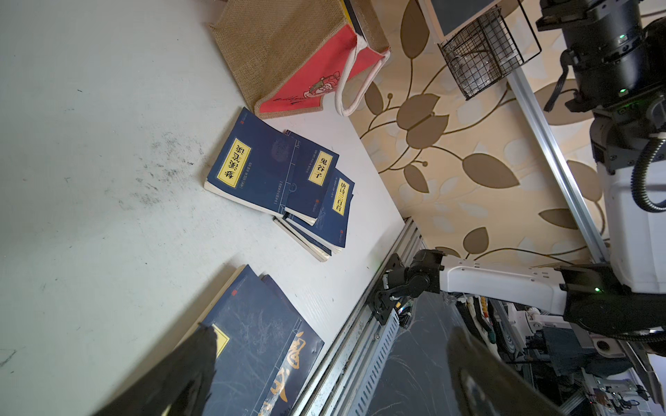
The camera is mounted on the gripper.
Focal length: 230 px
<question>Can you tell me how I should move the hand, sideways, vertically and forward or back, to get to the canvas bag at pixel x=292, y=48? (Unit: inches) Roughly is fine. Write numbers in words.</question>
<answer>Left three inches, up five inches and forward sixteen inches</answer>
<question>how far is the book at pixel x=250, y=174 off the gripper centerline, left or right? (Unit: inches) Roughly is fine. Write numbers in words.</question>
<answer>Left five inches</answer>
<question>What is the depth gap between the gripper fingertips and the book at pixel x=250, y=174, along the approach direction only? (Unit: inches) Roughly is fine. Write numbers in words.</question>
<answer>Twelve inches</answer>
